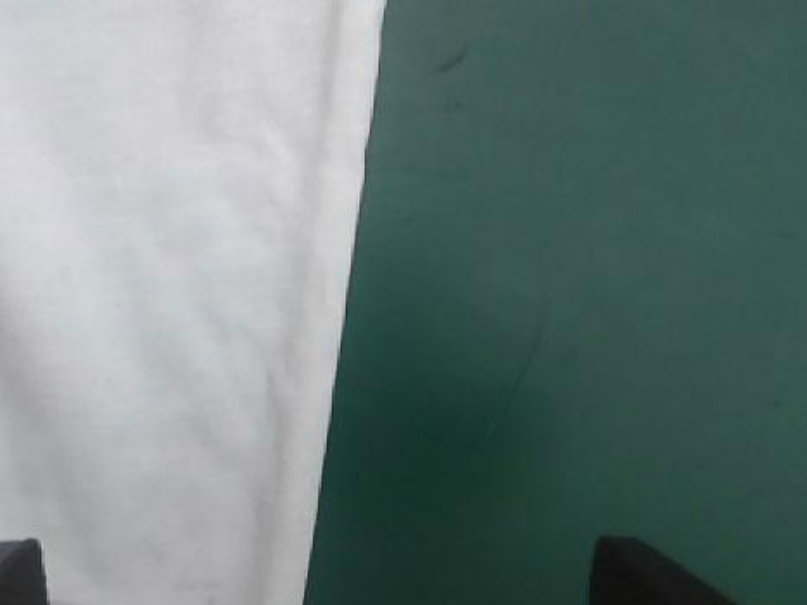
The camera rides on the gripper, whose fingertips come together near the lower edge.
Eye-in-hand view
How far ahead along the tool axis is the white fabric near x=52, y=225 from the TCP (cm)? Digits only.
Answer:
10.6
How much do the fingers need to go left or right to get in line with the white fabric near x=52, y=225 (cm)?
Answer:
6.3 to the left
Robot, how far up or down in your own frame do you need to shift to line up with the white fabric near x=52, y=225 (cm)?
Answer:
3.3 up
